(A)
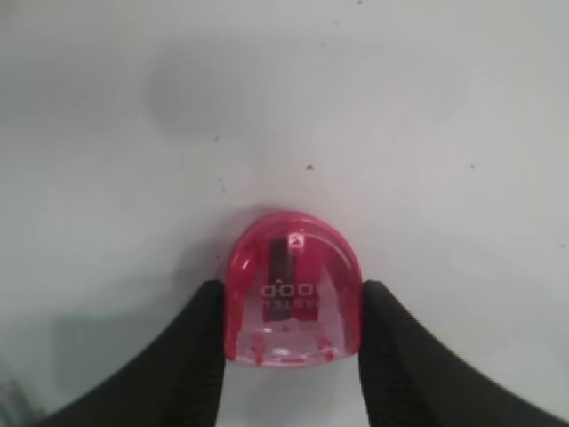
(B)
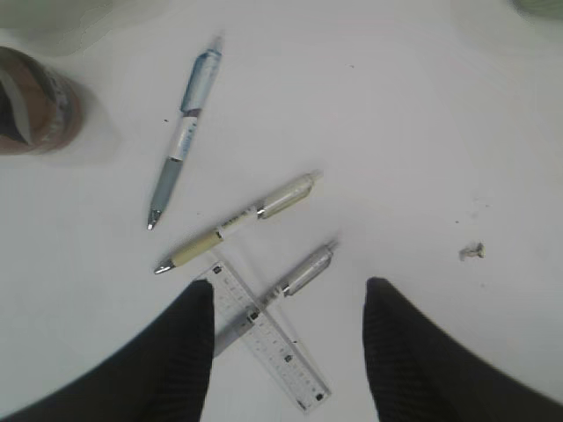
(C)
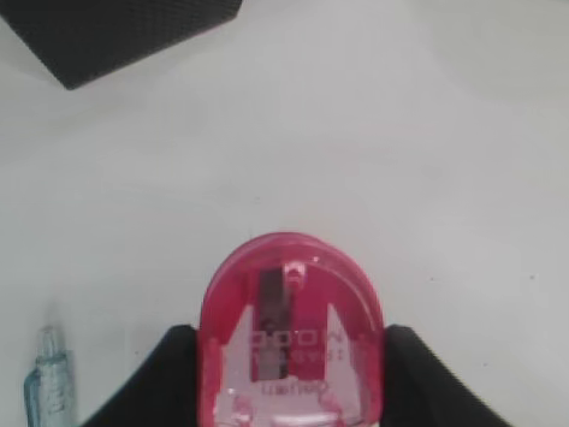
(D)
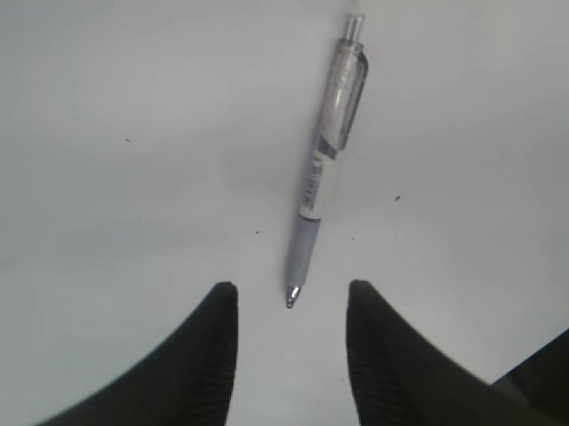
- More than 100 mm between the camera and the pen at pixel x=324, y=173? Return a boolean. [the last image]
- True
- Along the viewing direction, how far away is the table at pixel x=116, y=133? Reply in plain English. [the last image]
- Relative to the camera, the table at pixel x=116, y=133 sits at a depth of 200 mm.
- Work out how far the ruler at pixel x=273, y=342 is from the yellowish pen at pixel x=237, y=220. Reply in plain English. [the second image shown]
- The distance separating the ruler at pixel x=273, y=342 and the yellowish pen at pixel x=237, y=220 is roughly 106 mm.
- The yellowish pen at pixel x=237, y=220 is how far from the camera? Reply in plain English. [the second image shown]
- The estimated depth of the yellowish pen at pixel x=237, y=220 from the camera is 330 mm.
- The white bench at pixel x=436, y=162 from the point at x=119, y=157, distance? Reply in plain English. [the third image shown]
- The white bench at pixel x=436, y=162 and the point at x=119, y=157 are 129 mm apart.
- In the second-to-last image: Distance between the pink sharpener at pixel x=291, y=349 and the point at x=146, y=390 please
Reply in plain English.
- The point at x=146, y=390 lies at a distance from the pink sharpener at pixel x=291, y=349 of about 34 mm.
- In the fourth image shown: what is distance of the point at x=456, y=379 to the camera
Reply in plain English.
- The distance between the lens and the point at x=456, y=379 is 74 mm.
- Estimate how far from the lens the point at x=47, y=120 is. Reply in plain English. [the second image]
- Seen from the camera, the point at x=47, y=120 lies at a depth of 236 mm.
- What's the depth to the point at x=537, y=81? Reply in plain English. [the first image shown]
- The photo places the point at x=537, y=81 at a depth of 140 mm.
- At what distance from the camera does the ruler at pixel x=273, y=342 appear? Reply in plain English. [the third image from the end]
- Looking through the camera, the ruler at pixel x=273, y=342 is about 352 mm away.
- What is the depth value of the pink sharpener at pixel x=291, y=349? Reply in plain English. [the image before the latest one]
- The camera is separated from the pink sharpener at pixel x=291, y=349 by 117 mm.
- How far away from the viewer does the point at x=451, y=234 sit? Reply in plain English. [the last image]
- The camera depth at the point at x=451, y=234 is 233 mm.
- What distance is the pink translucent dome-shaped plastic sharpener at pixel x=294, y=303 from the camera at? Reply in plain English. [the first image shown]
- The distance between the camera and the pink translucent dome-shaped plastic sharpener at pixel x=294, y=303 comes out to 117 mm.
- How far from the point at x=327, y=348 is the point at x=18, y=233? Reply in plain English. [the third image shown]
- Between the point at x=18, y=233 and the point at x=327, y=348, the distance is 147 mm.
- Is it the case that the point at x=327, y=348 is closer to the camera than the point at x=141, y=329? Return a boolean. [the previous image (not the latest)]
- True
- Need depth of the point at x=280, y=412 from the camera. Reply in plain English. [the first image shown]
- In camera coordinates, the point at x=280, y=412 has a depth of 136 mm.
